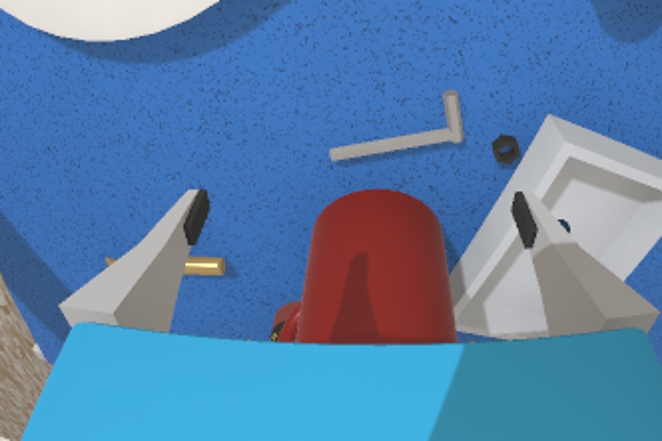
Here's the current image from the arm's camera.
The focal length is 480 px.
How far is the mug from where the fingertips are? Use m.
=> roughly 0.090 m
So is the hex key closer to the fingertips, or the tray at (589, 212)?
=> the hex key
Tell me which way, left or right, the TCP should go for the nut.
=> right
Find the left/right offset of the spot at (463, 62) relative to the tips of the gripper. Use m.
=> right: 0.047 m
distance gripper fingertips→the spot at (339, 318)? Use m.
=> roughly 0.085 m
